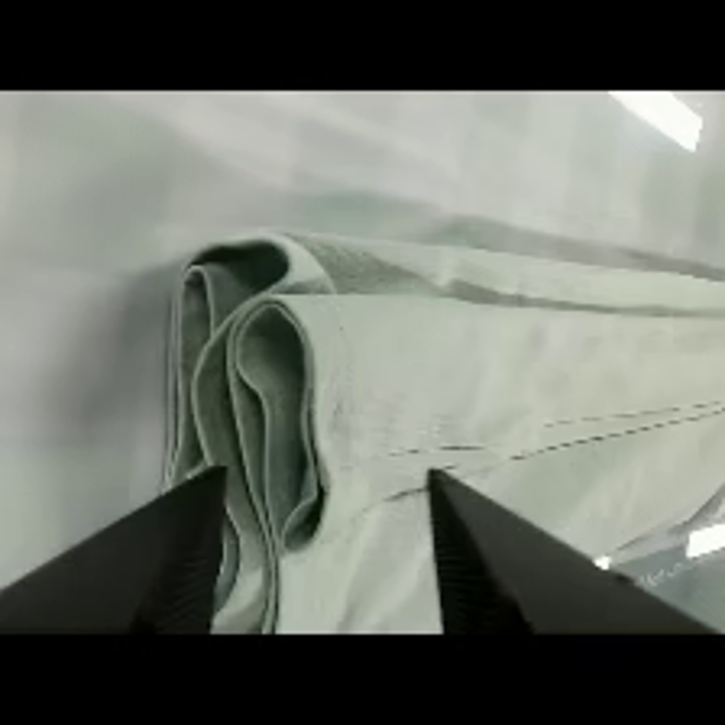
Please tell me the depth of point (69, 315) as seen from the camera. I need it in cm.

Point (69, 315) has a depth from the camera of 18 centimetres.

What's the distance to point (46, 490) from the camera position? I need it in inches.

Point (46, 490) has a depth from the camera of 7 inches.

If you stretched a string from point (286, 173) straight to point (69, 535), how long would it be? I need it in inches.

The real-world distance between point (286, 173) and point (69, 535) is approximately 4 inches.

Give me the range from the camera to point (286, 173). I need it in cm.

Seen from the camera, point (286, 173) lies at a depth of 22 centimetres.

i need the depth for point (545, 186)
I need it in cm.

Point (545, 186) is at a depth of 32 centimetres.

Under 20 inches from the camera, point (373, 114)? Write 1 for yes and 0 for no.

1

